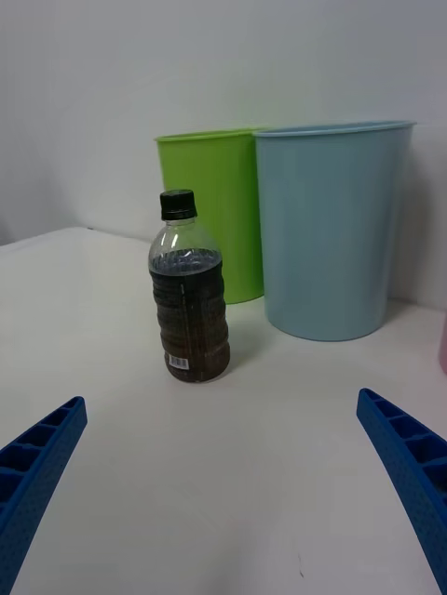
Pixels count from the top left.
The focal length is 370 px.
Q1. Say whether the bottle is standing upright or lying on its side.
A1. Standing upright

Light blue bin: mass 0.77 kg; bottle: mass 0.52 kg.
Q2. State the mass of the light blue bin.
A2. 0.77 kg

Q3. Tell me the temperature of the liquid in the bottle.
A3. I can't tell the liquid's temperature from a photo.

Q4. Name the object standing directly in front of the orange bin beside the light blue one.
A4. That bin is lime green, not orange; a bottle is in front of it.

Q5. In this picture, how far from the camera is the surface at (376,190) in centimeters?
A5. Roughly 33.8 cm.

